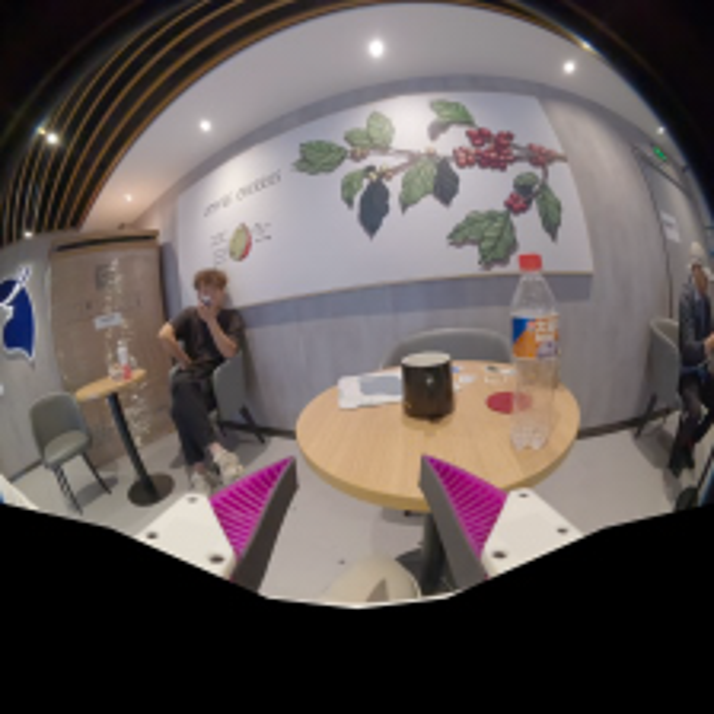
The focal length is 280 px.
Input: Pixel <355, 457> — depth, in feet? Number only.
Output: 1.2
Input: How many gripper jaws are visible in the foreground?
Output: Two jaws
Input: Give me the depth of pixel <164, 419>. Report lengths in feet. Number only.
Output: 7.1
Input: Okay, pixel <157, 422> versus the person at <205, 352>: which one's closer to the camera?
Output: person at <205, 352>
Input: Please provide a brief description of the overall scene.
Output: The photograph shows an indoor seating area resembling a café, with round wooden tables, grey chairs and a large botanical illustration on the wall. Several items, including a drinking vessel and a plastic bottle, rest on the nearest table, while people are seated in the background. The two jaws of a gripper are visible in the foreground.
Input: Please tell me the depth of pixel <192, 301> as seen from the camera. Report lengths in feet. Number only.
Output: 6.6
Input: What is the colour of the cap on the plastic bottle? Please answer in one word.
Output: Red
